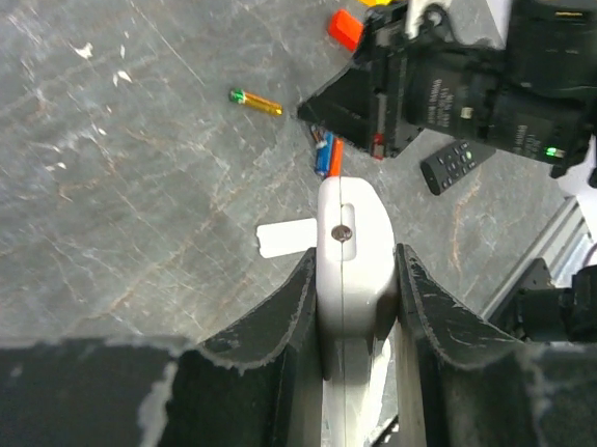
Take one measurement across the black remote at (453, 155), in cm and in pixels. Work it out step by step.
True size ≈ 4.0 cm
Edge pixels: (447, 145), (466, 174)
Apparent size = √((466 − 447)² + (174 − 145)²) = 35 px
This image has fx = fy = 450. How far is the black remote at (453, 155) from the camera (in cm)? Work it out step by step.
Depth = focal length × true size ÷ apparent size = 450 × 4.0 ÷ 35 = 51.4 cm
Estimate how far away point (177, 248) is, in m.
0.29
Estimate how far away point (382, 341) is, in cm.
11.4
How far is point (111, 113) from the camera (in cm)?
28.0
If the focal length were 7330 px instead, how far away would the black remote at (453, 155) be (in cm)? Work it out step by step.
Depth = focal length × true size ÷ apparent size = 7330 × 4.0 ÷ 35 = 837.7 cm
